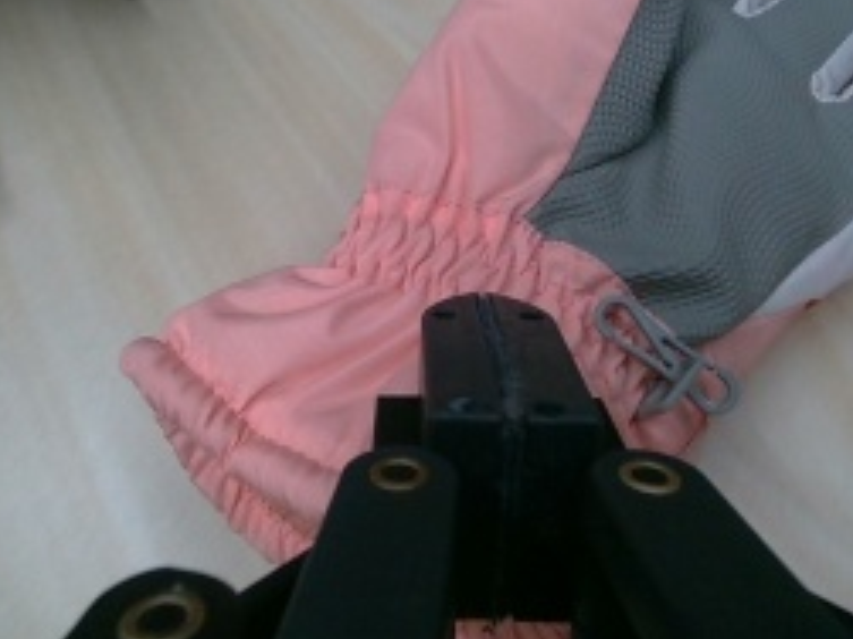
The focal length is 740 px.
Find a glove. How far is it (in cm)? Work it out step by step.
Location: (664, 151)
Edges: (414, 72), (739, 372)
Apparent size = √((739 - 414)² + (372 - 72)²) = 442 px
Real size ≈ 9.3 cm
Distance = focal length · real size / apparent size = 740 · 9.3 / 442 = 15.6 cm
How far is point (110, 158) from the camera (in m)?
0.201
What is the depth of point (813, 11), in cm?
18.0
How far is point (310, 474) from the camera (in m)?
0.116
